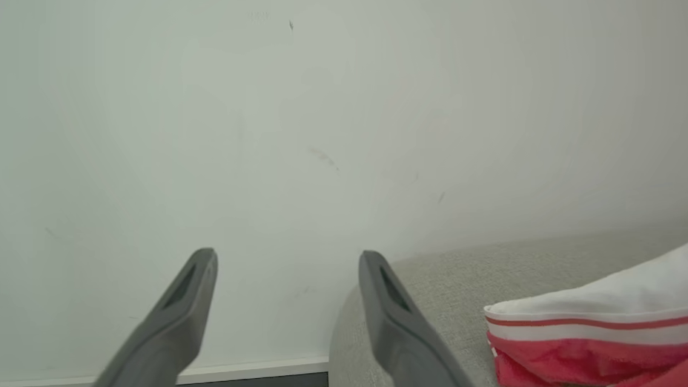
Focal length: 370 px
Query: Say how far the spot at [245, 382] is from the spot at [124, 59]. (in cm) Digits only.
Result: 56.5
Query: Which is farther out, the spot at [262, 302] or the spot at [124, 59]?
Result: spot at [262, 302]
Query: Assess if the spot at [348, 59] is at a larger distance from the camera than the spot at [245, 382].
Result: No
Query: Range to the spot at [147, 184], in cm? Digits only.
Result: 48.9
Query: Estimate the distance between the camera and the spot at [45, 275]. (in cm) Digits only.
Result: 51.3
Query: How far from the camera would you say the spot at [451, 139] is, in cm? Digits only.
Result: 52.1
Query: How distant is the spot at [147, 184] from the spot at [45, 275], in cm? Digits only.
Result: 25.4
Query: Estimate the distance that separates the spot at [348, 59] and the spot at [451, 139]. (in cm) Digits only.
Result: 17.4
